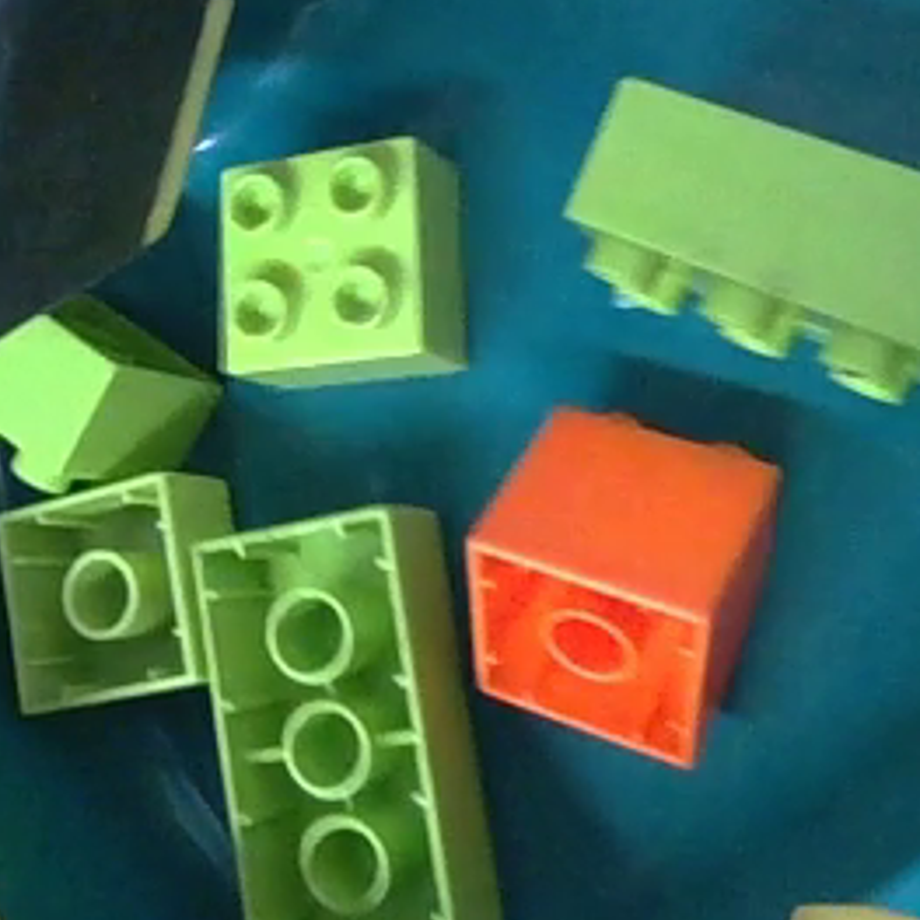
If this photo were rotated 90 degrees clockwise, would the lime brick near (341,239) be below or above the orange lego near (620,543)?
Above
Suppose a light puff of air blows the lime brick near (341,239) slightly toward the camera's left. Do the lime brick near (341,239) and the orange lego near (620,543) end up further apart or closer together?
Further apart
